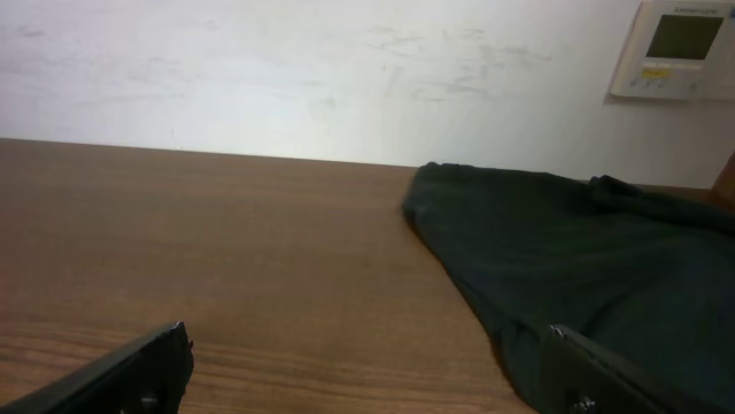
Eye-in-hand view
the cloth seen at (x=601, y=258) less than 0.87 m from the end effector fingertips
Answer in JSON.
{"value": true}
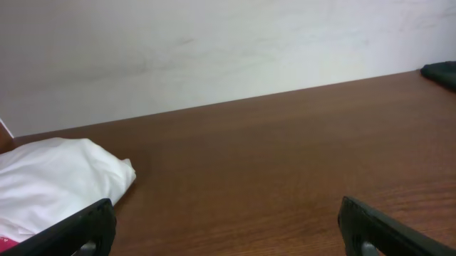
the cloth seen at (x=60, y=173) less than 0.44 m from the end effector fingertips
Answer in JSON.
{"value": true}
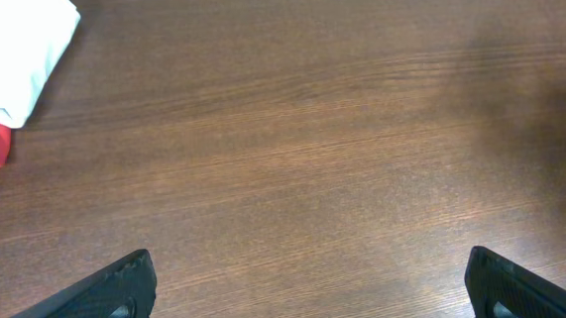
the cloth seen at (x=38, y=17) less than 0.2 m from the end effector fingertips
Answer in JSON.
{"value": false}
